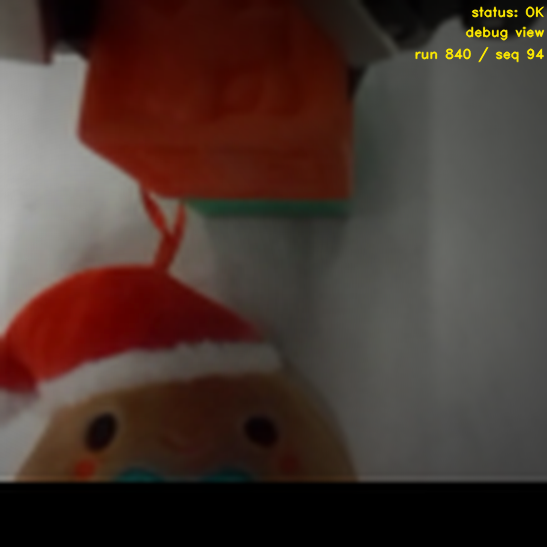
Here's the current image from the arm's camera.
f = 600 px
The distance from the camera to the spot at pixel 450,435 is 9 in.
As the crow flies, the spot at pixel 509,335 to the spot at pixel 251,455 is 4 in.
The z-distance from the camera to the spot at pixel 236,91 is 5 in.
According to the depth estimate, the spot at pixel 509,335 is 9 in from the camera.
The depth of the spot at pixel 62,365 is 7 in.
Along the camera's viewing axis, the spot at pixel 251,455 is 6 in out.
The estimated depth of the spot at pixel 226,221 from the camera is 9 in.
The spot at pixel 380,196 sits 9 in from the camera.
